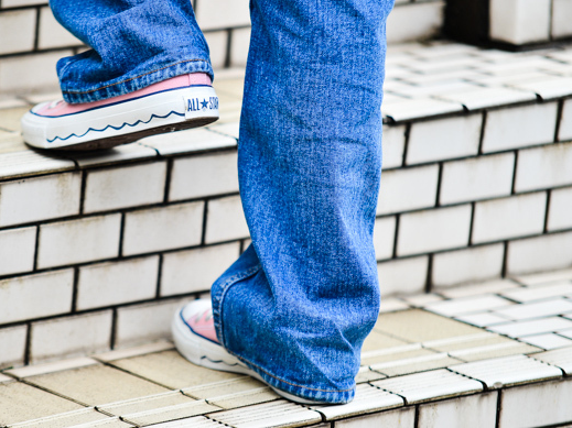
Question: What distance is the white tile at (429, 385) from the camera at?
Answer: 6 feet

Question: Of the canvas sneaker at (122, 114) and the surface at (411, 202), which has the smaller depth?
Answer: the canvas sneaker at (122, 114)

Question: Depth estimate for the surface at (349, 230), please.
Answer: 5 feet

